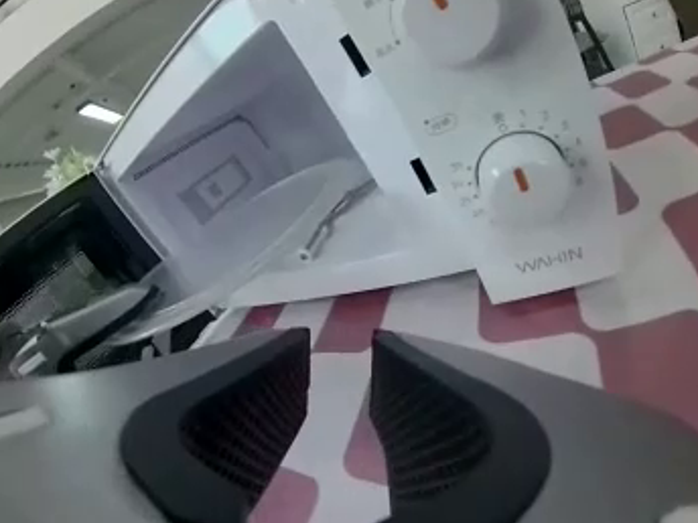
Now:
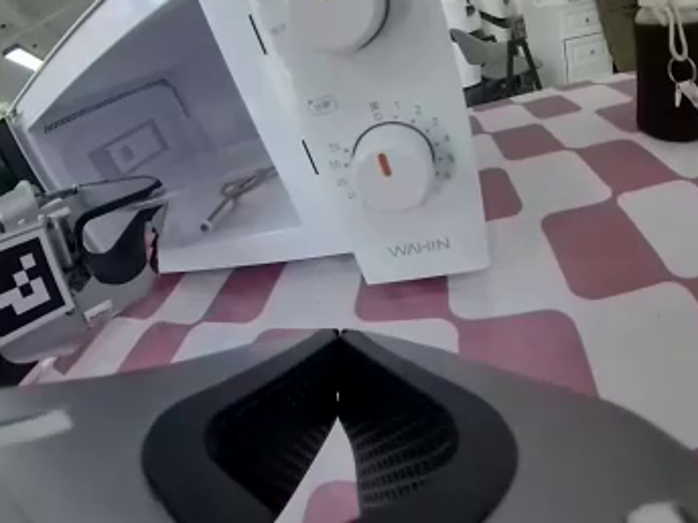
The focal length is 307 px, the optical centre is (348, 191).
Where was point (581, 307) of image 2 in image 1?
out of view
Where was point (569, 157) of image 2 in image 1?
[673, 137]
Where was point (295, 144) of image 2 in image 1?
[403, 166]
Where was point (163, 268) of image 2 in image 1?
[259, 301]
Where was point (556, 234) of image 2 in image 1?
[680, 225]
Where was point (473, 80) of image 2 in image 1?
hidden
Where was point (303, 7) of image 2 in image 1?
[419, 22]
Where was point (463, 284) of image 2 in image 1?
[594, 293]
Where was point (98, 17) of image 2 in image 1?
[177, 63]
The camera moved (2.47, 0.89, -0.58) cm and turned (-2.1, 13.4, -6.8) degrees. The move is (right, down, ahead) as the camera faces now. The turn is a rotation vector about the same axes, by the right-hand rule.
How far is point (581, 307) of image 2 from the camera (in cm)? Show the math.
In image 1: out of view, so can't triangulate
Depth by eye ≈ 14.1 cm
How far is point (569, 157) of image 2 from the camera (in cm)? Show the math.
In image 1: (673, 137)
Lens distortion: too large to triangulate
Depth by eye ≈ 26.1 cm
